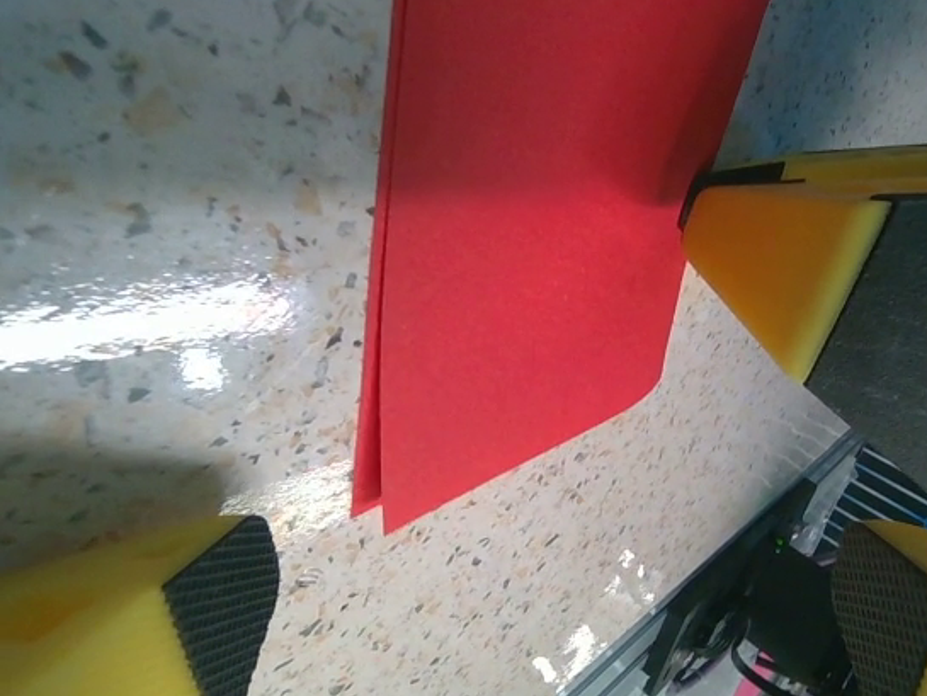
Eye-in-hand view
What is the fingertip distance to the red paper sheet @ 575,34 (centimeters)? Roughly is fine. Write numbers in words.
eight centimetres
